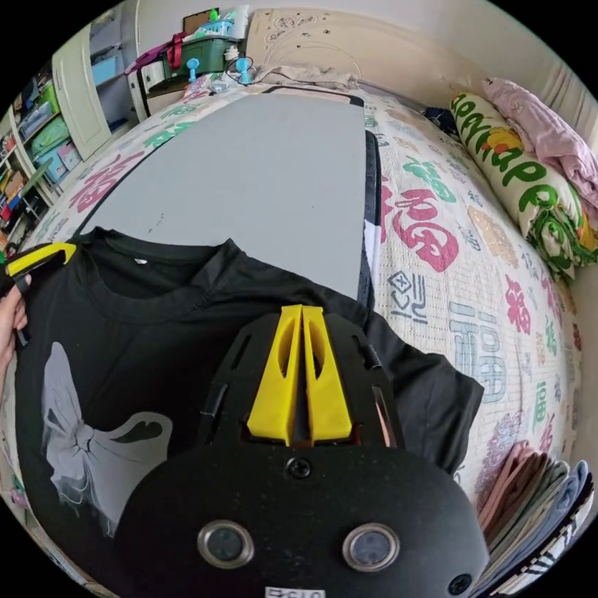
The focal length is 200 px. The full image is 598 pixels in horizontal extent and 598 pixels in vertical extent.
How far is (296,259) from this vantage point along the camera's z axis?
10.16 inches

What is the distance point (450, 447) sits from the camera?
0.582 feet

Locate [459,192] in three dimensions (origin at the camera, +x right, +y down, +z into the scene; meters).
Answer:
(0.509, -0.350, 0.474)

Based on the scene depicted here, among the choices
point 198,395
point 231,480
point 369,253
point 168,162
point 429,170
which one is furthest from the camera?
point 429,170

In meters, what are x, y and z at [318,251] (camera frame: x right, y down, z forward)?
(0.026, -0.063, 0.266)

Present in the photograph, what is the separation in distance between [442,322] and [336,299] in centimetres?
18.2

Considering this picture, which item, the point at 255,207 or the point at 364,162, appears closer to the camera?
the point at 255,207

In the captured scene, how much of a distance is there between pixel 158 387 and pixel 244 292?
0.14 meters

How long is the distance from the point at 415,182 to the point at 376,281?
0.36 m

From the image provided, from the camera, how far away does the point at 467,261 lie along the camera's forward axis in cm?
33.1

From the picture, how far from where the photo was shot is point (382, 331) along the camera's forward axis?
225 mm

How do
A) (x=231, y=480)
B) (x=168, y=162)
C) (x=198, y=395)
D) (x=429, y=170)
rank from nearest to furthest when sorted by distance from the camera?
1. (x=231, y=480)
2. (x=198, y=395)
3. (x=168, y=162)
4. (x=429, y=170)

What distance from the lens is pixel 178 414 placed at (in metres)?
0.16

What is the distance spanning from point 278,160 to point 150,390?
0.44 meters

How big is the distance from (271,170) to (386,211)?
0.748ft

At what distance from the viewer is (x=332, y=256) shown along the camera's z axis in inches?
10.40

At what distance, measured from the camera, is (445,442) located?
18.1 cm

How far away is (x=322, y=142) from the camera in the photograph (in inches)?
16.49

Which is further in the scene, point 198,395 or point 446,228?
point 446,228

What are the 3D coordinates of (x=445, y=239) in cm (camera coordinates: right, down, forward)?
(29.8, -12.6, 34.2)

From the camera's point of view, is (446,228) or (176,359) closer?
(176,359)

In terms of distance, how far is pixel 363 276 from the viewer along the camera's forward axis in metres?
0.26

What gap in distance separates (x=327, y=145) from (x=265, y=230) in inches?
13.09
